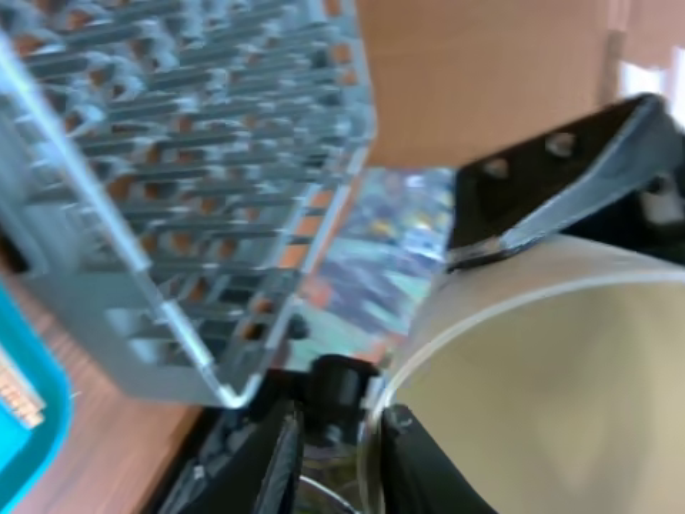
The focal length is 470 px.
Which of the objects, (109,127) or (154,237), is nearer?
(109,127)

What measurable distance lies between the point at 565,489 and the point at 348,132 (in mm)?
606

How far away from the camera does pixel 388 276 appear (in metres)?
1.070

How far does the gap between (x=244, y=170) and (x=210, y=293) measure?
0.420 ft

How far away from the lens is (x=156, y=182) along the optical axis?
0.399m

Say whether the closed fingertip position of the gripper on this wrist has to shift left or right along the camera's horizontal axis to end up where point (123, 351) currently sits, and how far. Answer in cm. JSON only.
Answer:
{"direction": "left", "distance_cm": 16.0}

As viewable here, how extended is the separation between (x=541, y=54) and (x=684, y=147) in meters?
0.665

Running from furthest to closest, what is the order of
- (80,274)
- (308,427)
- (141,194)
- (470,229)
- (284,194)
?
1. (284,194)
2. (308,427)
3. (141,194)
4. (80,274)
5. (470,229)

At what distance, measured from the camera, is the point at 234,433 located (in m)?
0.486

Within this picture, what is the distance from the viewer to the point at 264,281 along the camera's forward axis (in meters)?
0.479

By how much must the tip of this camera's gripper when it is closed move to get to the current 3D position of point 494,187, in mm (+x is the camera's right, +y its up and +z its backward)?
(47, 55, -45)

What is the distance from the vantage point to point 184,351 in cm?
32.4

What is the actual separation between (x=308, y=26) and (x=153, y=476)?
1.798 ft

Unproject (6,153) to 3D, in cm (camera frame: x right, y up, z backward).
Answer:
(-17.3, 5.3, -23.6)

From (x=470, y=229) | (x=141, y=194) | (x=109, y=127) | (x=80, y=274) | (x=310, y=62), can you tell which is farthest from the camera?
(x=310, y=62)

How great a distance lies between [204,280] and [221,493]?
42.1 cm

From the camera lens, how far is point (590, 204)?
114 millimetres

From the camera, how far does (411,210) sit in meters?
0.944

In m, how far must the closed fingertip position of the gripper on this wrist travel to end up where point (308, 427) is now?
0.363

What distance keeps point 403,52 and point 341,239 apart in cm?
42.2

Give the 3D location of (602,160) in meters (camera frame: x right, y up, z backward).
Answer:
(0.066, 0.024, -0.117)

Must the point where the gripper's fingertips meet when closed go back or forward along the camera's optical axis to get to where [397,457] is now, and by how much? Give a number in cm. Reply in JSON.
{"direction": "back", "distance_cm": 2.4}

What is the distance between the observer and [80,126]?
0.333 meters

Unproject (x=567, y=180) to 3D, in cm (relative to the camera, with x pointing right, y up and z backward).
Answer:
(5.6, 1.9, -11.6)

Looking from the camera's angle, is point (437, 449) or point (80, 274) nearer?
point (437, 449)

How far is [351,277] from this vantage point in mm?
1107

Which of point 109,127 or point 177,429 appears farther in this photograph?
point 177,429
